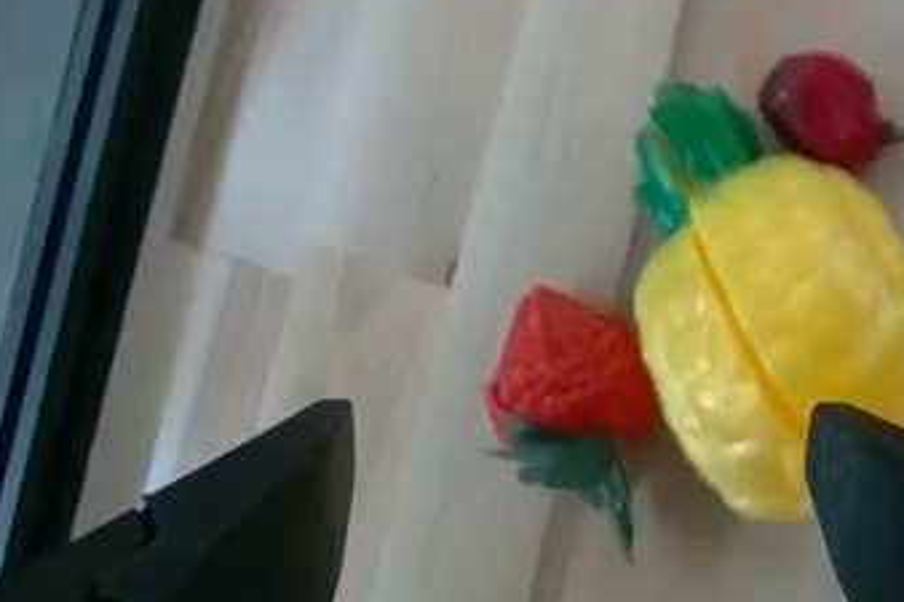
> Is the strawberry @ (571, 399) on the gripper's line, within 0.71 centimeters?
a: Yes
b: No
b
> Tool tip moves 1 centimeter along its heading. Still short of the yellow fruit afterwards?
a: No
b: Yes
b
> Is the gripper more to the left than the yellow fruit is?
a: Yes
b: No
a
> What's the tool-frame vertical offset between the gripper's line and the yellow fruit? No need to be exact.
1 centimeter up
